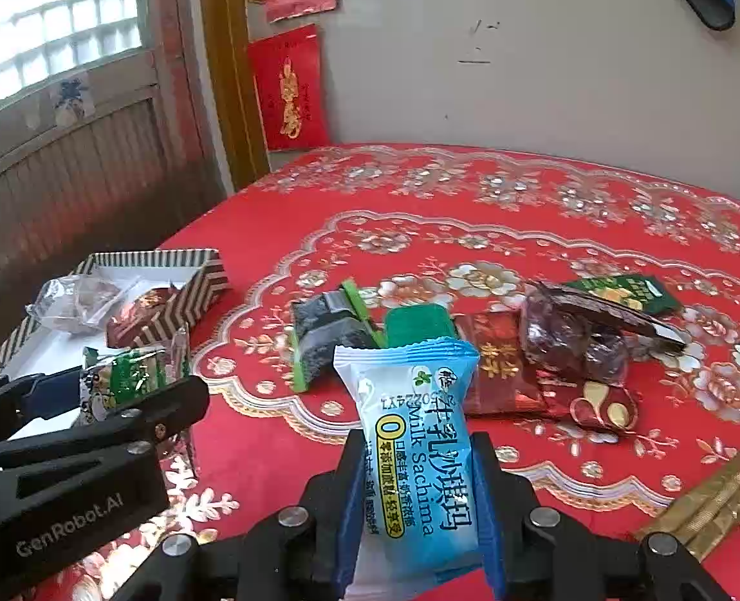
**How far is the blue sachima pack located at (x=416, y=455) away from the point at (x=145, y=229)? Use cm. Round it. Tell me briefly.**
About 72 cm, straight-line.

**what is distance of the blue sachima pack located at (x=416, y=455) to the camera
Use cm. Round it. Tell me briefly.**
10 cm or so.

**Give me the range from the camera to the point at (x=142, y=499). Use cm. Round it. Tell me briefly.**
Approximately 8 cm.

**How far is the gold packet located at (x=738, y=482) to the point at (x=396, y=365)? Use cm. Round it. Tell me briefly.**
~18 cm

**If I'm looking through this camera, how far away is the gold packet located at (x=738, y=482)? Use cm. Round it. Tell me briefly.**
Looks like 11 cm.

